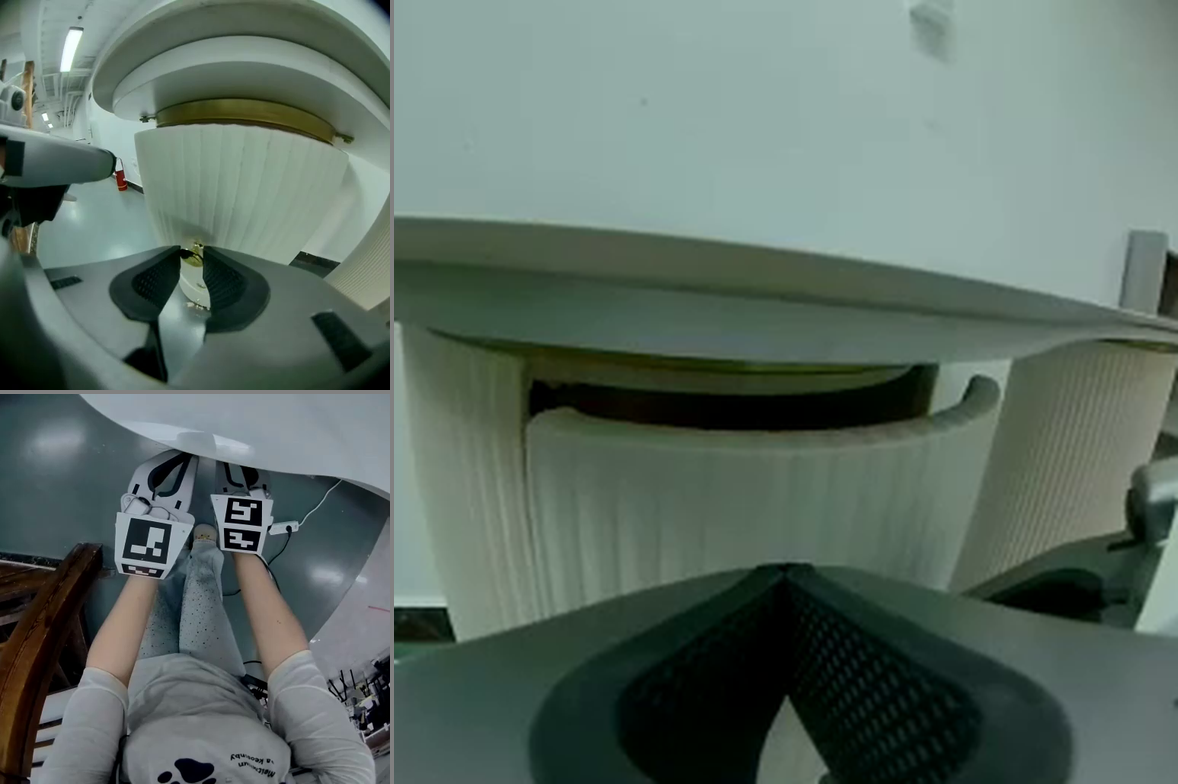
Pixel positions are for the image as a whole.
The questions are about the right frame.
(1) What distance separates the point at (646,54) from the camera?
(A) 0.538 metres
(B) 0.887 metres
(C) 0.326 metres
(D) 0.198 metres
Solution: (A)
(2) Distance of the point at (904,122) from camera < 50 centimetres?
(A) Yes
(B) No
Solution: (B)
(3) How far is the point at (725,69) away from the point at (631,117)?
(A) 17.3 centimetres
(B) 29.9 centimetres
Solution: (A)
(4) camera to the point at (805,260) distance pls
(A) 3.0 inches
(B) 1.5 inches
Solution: (A)
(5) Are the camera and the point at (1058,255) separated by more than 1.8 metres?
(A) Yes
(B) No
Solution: (B)
